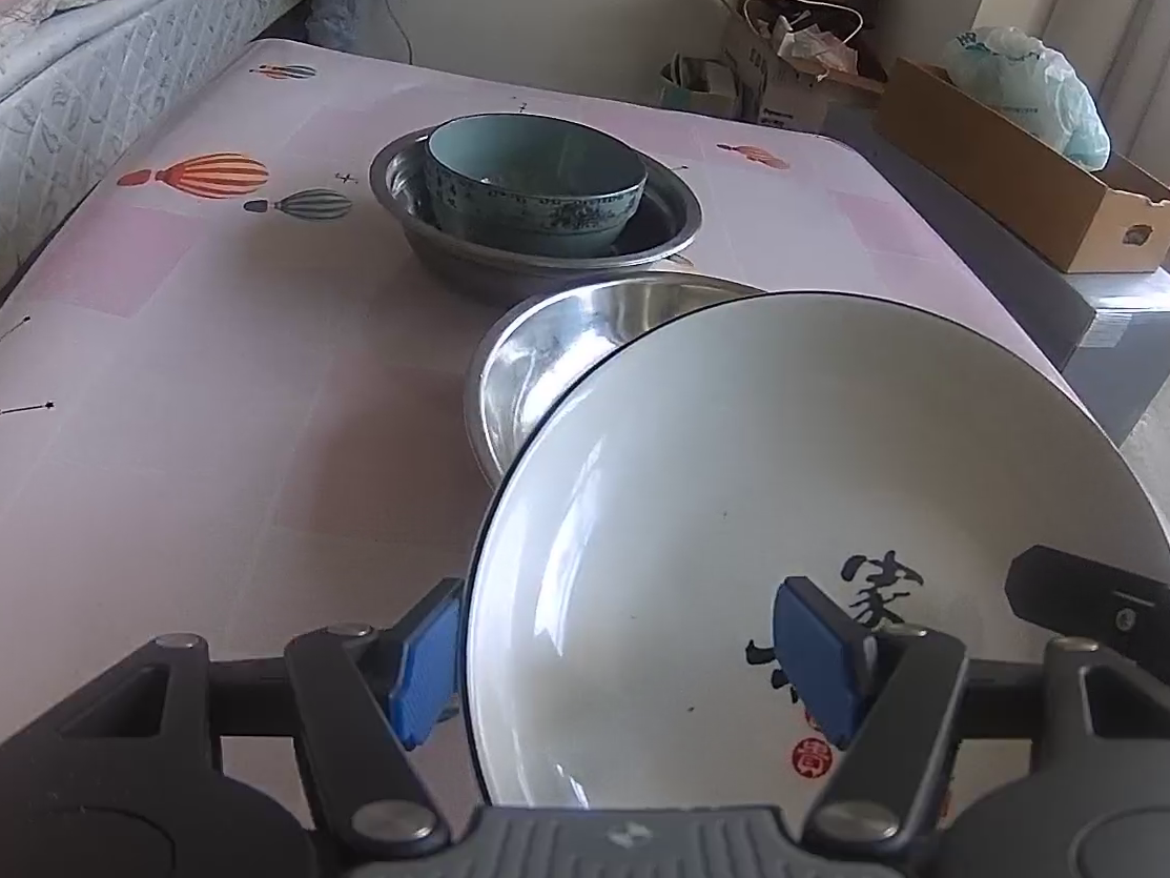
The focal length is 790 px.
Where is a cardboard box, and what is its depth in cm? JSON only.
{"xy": [1112, 221], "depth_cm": 78.1}
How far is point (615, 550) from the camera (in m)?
0.171
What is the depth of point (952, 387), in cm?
19.4
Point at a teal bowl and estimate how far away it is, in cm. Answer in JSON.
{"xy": [505, 155], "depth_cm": 41.8}
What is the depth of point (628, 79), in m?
1.851
